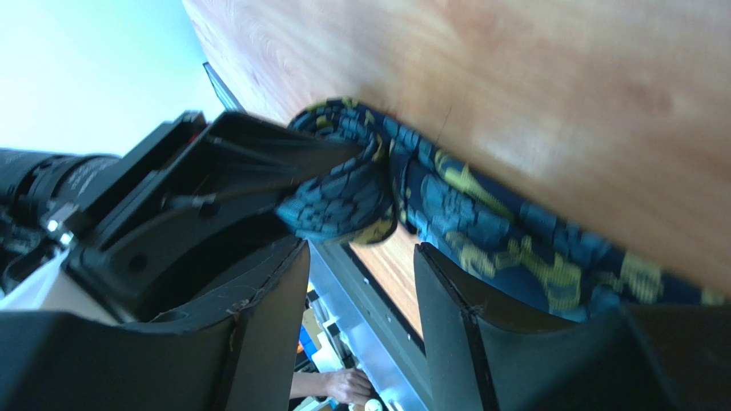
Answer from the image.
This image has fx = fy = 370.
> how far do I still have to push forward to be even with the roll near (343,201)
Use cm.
2.4 centimetres ahead.
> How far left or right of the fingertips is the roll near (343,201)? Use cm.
For the roll near (343,201): 0.7 centimetres left.
